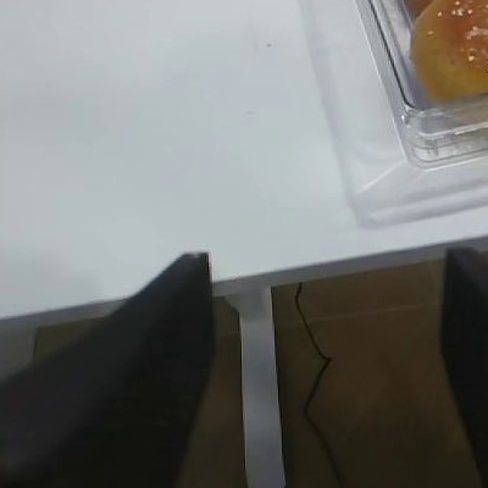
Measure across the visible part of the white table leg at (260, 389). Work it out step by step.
Real size ≈ 6.3 cm
Opposite edges: (242, 391), (277, 388)
Apparent size = √((277 − 242)² + (391 − 388)²) = 35 px
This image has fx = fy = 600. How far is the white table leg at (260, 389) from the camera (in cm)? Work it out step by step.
Distance = focal length × real size / apparent size = 600 × 6.3 / 35 = 108.0 cm
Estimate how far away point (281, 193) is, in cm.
31.0
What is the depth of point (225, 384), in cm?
107.6
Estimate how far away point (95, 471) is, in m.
0.06
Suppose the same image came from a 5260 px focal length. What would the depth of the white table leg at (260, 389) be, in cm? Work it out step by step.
Distance = focal length × real size / apparent size = 5260 × 6.3 / 35 = 946.8 cm
